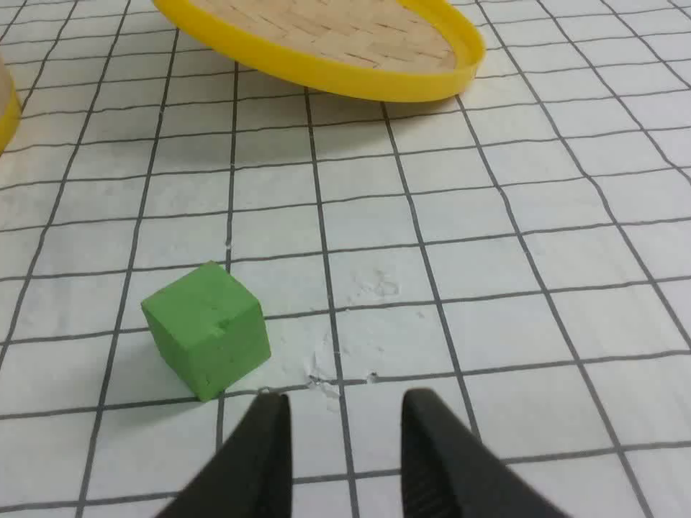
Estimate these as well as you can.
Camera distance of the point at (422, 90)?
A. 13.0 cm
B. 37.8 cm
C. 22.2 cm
B

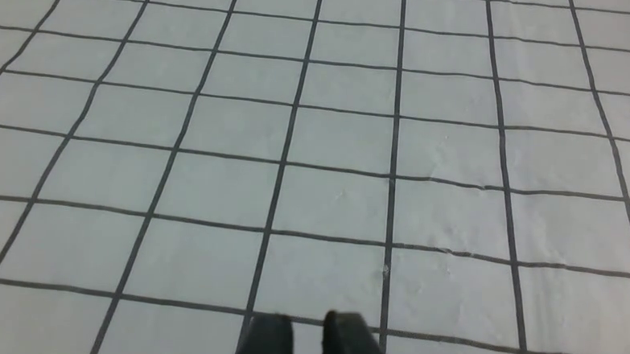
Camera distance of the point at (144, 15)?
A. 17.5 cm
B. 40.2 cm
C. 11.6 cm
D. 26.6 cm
B

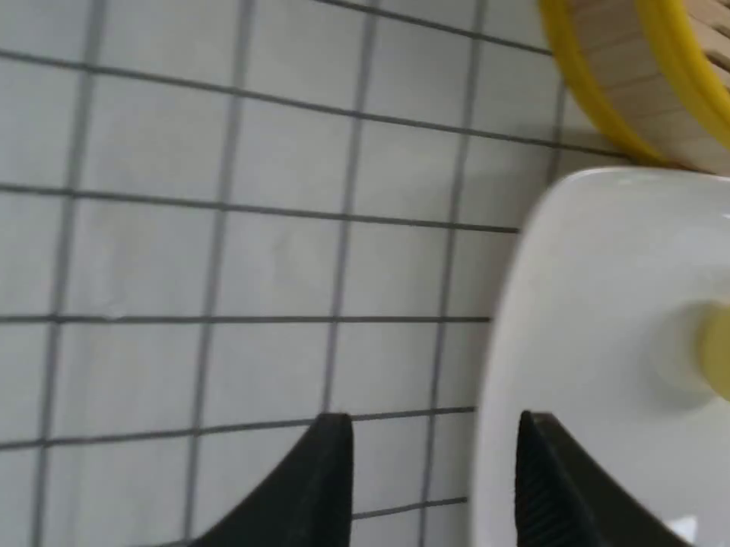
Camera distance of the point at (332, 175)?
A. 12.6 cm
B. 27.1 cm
B

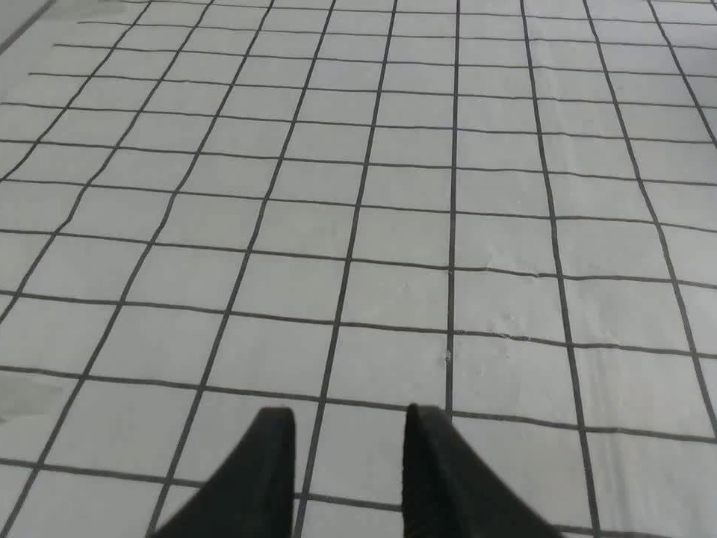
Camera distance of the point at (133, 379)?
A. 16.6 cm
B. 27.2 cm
B

